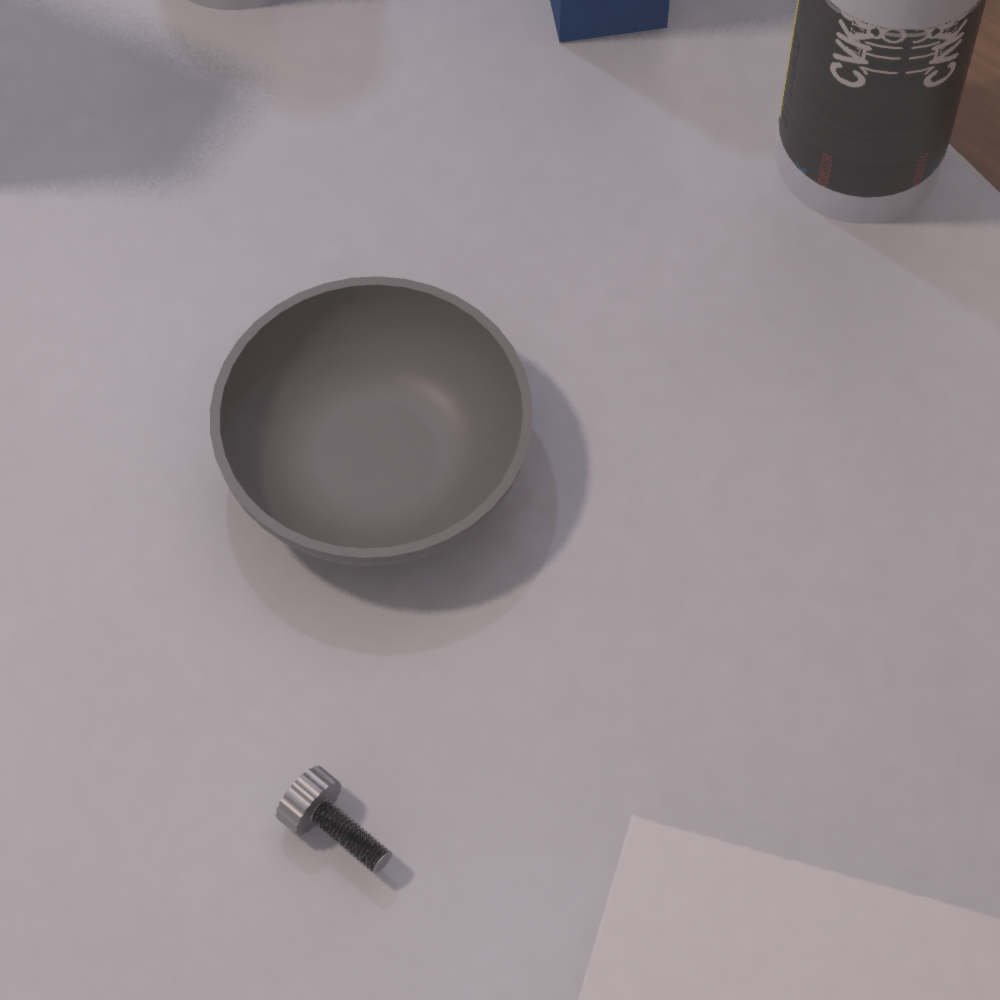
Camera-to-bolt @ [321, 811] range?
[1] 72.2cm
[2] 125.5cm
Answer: 1
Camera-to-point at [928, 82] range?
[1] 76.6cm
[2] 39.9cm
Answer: 1
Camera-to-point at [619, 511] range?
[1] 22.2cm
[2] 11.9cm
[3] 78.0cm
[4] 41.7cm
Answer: 3
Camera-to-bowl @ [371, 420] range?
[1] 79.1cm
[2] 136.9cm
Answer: 1
